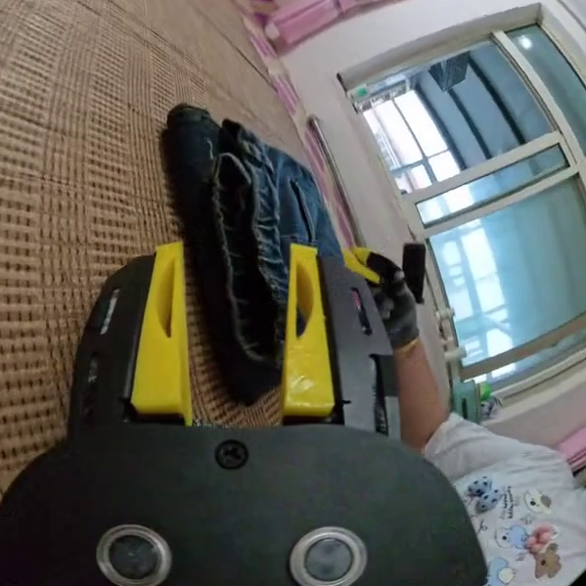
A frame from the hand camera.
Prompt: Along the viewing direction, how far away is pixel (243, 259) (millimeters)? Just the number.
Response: 249

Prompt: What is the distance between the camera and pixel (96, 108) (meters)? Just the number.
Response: 0.17

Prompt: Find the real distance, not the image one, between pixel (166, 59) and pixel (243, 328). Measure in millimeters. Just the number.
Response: 408

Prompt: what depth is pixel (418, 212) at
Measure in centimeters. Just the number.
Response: 179

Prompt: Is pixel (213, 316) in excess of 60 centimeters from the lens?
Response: no

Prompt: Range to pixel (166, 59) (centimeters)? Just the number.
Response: 29

